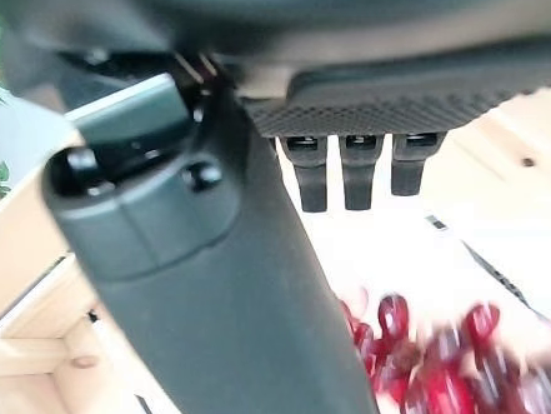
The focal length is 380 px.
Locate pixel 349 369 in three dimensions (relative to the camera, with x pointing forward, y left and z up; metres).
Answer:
(0.082, -0.017, -0.037)

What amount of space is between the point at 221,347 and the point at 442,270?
22.9 centimetres

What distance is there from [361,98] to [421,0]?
2.1 cm

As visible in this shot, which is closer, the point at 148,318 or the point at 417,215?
the point at 148,318

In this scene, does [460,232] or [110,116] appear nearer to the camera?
[110,116]

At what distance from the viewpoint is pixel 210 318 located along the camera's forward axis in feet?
0.20

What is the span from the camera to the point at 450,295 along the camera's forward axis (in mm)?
245

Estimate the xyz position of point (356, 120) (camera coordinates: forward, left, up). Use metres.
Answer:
(0.078, -0.017, 0.018)

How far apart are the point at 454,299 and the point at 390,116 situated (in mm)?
212

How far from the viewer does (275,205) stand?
64 mm

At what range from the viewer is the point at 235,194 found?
5.7 cm

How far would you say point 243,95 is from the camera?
65 mm

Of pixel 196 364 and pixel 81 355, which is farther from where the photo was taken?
pixel 81 355

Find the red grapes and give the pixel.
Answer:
[451,384]

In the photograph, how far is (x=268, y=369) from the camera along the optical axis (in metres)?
0.07

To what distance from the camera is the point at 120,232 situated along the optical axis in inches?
2.15

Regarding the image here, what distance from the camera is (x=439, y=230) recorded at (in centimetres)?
26.1

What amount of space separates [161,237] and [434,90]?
0.159ft
